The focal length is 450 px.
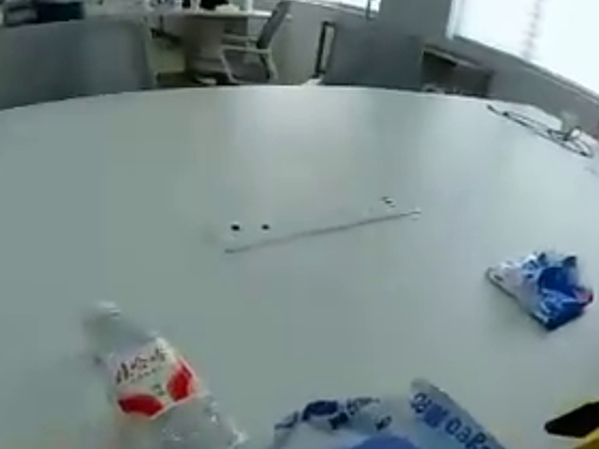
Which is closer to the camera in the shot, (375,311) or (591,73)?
(375,311)

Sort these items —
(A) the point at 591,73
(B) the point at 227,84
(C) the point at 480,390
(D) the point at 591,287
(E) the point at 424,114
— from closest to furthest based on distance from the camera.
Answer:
(C) the point at 480,390, (D) the point at 591,287, (E) the point at 424,114, (A) the point at 591,73, (B) the point at 227,84

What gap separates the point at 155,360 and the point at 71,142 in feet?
1.72

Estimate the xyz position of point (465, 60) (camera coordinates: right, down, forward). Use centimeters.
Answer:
(104.6, -103.7, 256.6)

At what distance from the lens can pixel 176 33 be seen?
4.79m

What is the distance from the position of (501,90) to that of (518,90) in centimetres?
11.8

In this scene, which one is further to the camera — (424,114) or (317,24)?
(317,24)

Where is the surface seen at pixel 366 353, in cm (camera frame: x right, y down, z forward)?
(5.7, 10.4, 35.6)

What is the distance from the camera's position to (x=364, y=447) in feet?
0.75

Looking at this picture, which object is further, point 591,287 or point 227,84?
point 227,84

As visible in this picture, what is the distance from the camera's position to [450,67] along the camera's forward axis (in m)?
2.26

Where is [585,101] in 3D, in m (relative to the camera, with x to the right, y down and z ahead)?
(1.589, -0.719, 2.073)

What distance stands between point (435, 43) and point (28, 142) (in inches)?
110.14

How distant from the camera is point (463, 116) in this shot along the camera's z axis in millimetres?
1233

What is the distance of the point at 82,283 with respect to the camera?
365 millimetres

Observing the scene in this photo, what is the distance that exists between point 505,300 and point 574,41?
238.3 centimetres

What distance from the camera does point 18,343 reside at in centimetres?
29.1

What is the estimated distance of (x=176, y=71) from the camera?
4.26 m

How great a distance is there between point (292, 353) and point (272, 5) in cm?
440.9

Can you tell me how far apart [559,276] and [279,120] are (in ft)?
1.87

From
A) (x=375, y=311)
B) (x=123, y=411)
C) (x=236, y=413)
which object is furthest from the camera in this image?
(x=375, y=311)

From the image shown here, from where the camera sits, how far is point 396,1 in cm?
296.4

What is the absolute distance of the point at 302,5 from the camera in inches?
149.23
